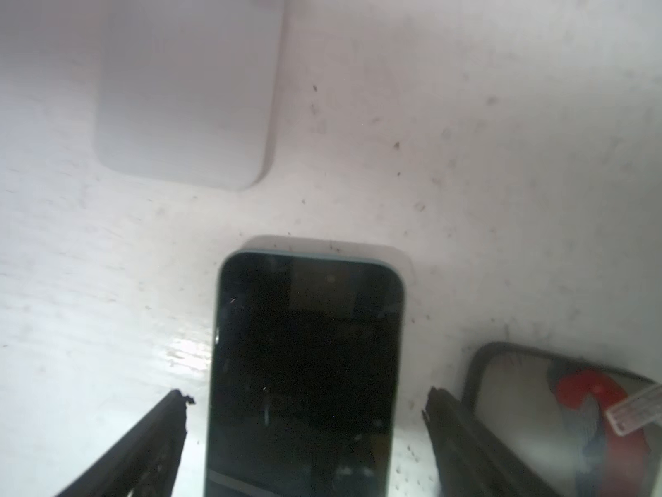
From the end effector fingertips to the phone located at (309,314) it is 0.028 m.
